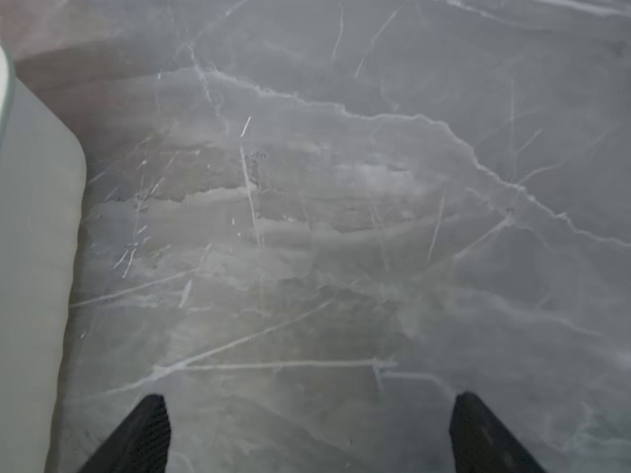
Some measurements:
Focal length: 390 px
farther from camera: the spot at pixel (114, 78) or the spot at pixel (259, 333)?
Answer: The spot at pixel (114, 78)
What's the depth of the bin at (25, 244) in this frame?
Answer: 15.5 cm
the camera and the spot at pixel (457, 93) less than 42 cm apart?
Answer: Yes
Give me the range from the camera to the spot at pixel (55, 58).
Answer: 24.7 cm
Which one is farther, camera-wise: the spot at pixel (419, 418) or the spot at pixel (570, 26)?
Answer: The spot at pixel (570, 26)
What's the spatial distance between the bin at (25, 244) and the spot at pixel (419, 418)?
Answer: 16.1 cm
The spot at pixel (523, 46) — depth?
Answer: 18.5 cm
